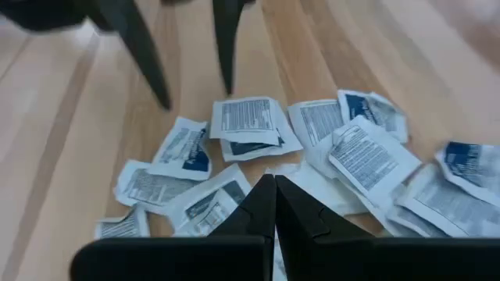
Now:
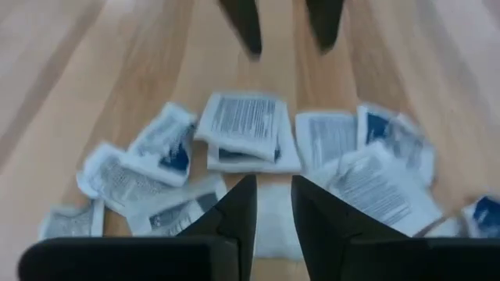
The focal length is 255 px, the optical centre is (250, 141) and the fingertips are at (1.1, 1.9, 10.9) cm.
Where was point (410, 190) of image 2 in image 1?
[392, 147]
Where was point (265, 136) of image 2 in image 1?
[267, 127]
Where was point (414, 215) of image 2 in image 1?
[399, 165]
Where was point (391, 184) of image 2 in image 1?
[376, 145]
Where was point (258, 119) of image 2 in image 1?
[258, 115]
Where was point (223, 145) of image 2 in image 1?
[234, 141]
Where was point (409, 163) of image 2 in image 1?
[388, 128]
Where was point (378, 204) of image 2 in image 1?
[370, 162]
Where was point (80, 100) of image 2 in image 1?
[99, 130]
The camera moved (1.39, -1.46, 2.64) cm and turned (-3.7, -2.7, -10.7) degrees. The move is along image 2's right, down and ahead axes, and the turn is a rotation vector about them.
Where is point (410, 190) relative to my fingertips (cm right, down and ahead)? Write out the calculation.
Same point in image 1: (392, 147)
Lens distortion: small
With the camera's turn undone = (392, 147) rotated by (3.7, 2.7, 10.7) degrees = (406, 159)
Shift in y = 159 − 190 = -31 px
Pixels from centre = 159 − 141 = 18 px
Depth = (focal length × move down − pixels from centre × move ahead) ÷ shift = (255 × (-1.46) − 18 × 2.64) ÷ (-31) = (-372.3 − 47.52) ÷ (-31) = -419.82 ÷ (-31) = 13.5 cm
Right of the camera = (x − centre x) × depth ÷ focal length = (410 − 250) × 13.5 ÷ 255 = 8.5 cm
Down from the camera = (y − centre y) × depth ÷ focal length = (190 − 141) × 13.5 ÷ 255 = 2.6 cm
From the fingertips = (right, down, depth) − fingertips = (8.5, 2.6, 13.5) − (1.1, 1.9, 10.9) = (7.4, 0.7, 2.6) cm
Between the fingers? no
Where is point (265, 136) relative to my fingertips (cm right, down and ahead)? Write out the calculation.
Same point in image 1: (267, 127)
Lens distortion: small
With the camera's turn undone = (267, 127) rotated by (3.7, 2.7, 10.7) degrees = (283, 115)
Shift in y = 115 − 136 = -21 px
Pixels from centre = 115 − 141 = -26 px
Depth = (focal length × move down − pixels from centre × move ahead) ÷ shift = (255 × (-1.46) − (-26) × 2.64) ÷ (-21) = (-372.3 − (-68.64)) ÷ (-21) = -303.66 ÷ (-21) = 14.5 cm
Right of the camera = (x − centre x) × depth ÷ focal length = (265 − 250) × 14.5 ÷ 255 = 0.9 cm
Down from the camera = (y − centre y) × depth ÷ focal length = (136 − 141) × 14.5 ÷ 255 = -0.3 cm
From the fingertips = (right, down, depth) − fingertips = (0.9, -0.3, 14.5) − (1.1, 1.9, 10.9) = (-0.2, -2.2, 3.6) cm
Between the fingers? no
